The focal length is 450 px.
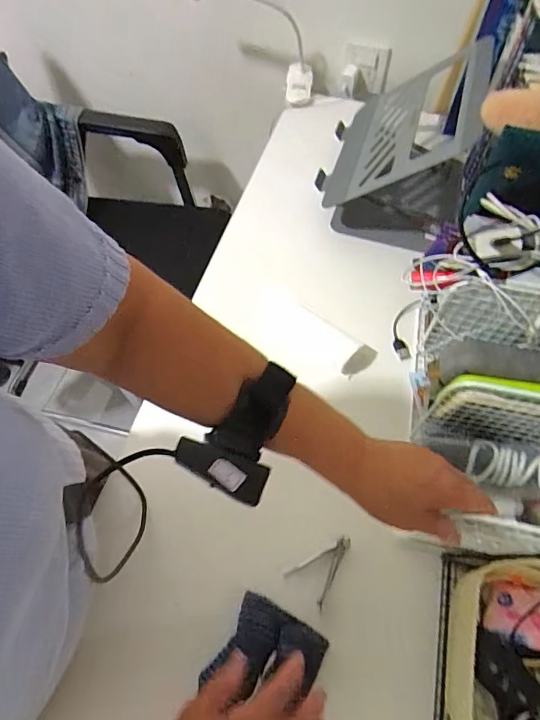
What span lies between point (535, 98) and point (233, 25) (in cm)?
67.1

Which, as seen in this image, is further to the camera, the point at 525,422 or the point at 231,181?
the point at 231,181

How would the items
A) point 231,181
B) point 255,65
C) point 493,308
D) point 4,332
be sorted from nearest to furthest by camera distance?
1. point 4,332
2. point 493,308
3. point 255,65
4. point 231,181

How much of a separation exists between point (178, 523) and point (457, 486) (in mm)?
311

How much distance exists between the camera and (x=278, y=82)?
3.235 feet

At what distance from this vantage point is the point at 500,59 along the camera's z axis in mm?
659

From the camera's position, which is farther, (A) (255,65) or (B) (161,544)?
(A) (255,65)

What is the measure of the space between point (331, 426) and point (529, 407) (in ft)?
0.697

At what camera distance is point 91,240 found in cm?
24.7

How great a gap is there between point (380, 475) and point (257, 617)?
215 millimetres

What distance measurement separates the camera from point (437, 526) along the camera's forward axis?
347 millimetres

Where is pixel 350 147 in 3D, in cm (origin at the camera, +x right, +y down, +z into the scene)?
(12.5, -33.1, 69.5)

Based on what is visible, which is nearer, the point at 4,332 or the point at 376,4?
the point at 4,332

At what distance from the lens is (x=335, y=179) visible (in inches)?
27.02

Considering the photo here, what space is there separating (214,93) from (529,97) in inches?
34.34

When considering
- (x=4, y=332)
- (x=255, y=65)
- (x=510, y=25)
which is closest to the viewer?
(x=4, y=332)

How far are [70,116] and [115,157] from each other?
0.249 metres

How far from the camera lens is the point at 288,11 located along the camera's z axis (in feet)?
2.677

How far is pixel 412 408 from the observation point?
549mm

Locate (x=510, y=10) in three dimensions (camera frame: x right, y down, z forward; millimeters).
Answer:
(343, -500, 639)

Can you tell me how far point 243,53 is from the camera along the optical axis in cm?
95.1

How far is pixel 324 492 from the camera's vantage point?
0.500 meters

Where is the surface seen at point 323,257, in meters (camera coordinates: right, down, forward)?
(0.087, -0.168, 0.733)
